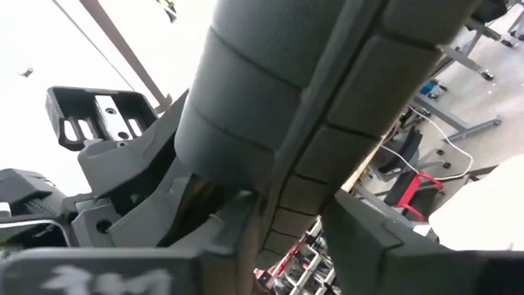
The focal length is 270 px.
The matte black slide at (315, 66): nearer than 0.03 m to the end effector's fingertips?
nope

